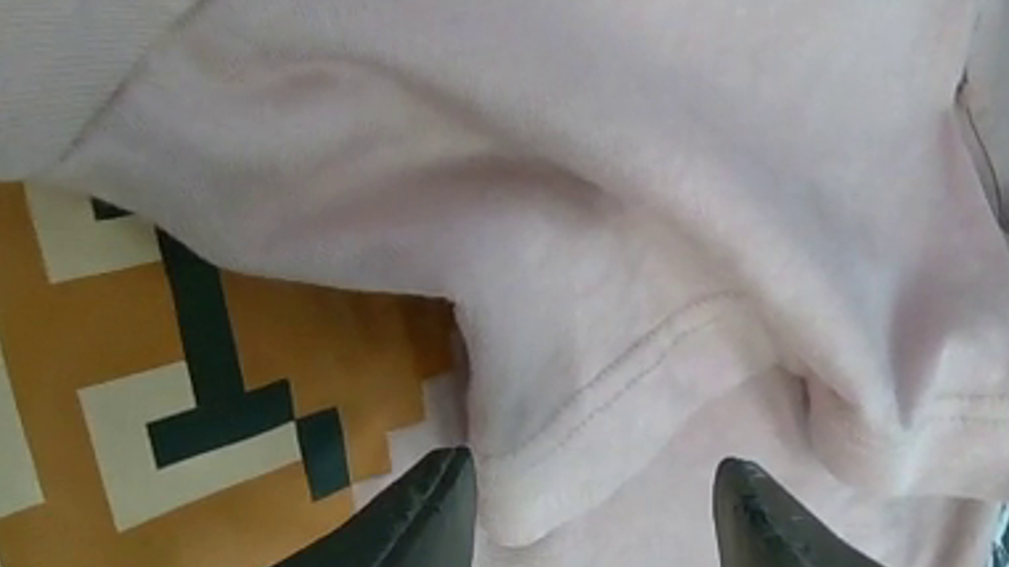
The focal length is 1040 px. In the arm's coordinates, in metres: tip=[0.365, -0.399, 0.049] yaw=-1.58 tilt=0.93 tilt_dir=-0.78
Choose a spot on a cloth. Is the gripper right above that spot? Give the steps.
Cloth: at (594, 30)
Spot straight below the gripper: (498, 450)
Offset right in the image ≈ 0.018 m
Offset up in the image ≈ 0.065 m
Image right, in the arm's axes = (cos(yaw), sin(yaw)) = (cos(-1.58), sin(-1.58)) = (-0.009, -1.000)
Image up, in the arm's axes = (-sin(yaw), cos(yaw)) = (1.000, -0.009)
Move = offset right × image right + offset up × image up = 0.018 × (-0.009, -1.000) + 0.065 × (1.000, -0.009) = (0.065, -0.019) m
Goal = tip + move = (0.365, -0.399) + (0.065, -0.019) = (0.430, -0.418) m
Distance to move = √(0.065² + (-0.019)²) = 0.068 m
Lined up (within 0.02 m)? 0.068 ≥ 0.02, so no
